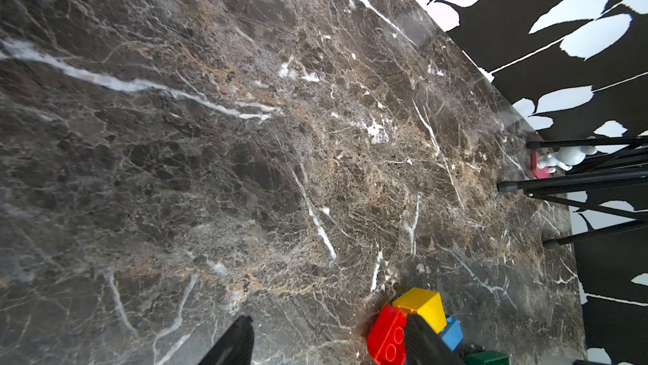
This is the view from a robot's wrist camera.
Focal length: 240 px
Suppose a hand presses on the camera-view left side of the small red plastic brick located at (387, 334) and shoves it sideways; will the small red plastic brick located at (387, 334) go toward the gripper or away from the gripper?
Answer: away from the gripper
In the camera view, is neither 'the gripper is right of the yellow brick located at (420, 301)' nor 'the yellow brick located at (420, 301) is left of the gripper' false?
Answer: no
